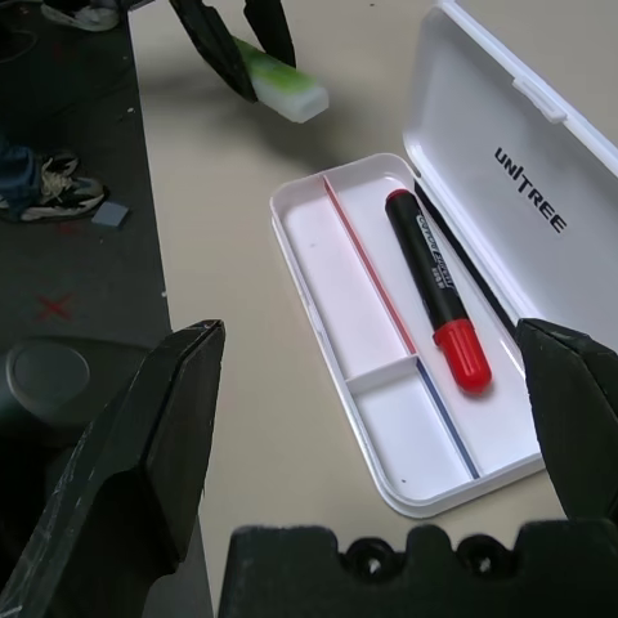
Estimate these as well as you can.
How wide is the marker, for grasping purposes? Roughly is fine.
16 mm
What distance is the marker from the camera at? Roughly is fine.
229 mm
